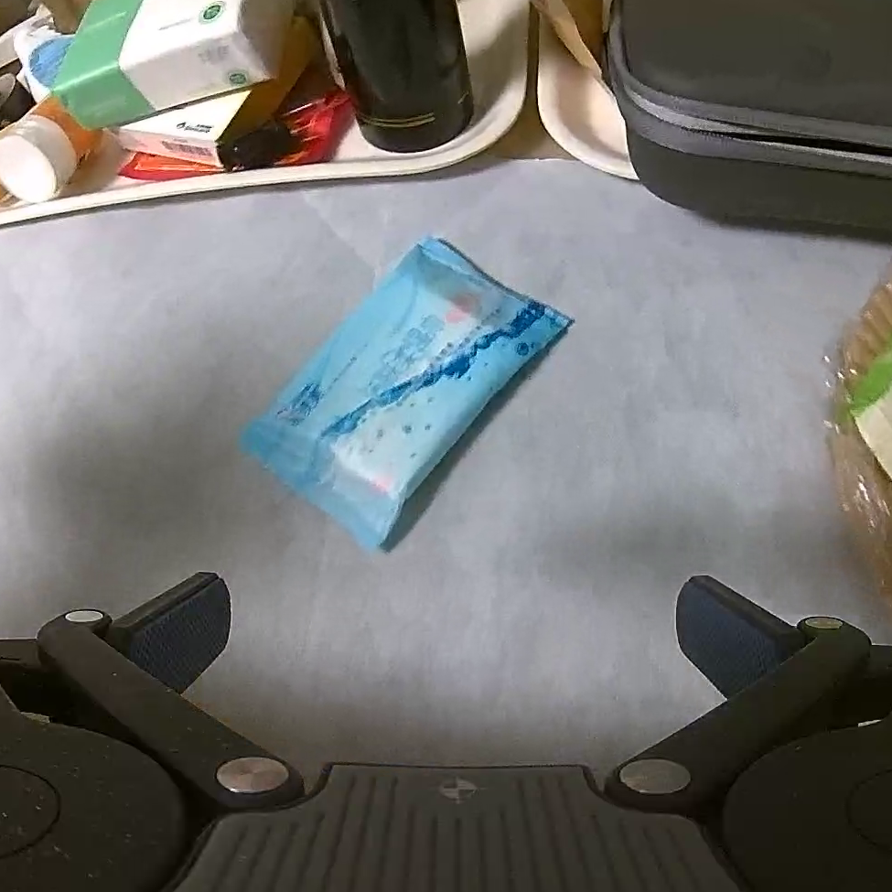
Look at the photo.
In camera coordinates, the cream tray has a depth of 0.32 m.
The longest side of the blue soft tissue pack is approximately 0.12 m.
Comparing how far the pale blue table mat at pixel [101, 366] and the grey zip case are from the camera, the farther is the pale blue table mat.
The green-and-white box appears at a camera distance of 0.29 m.
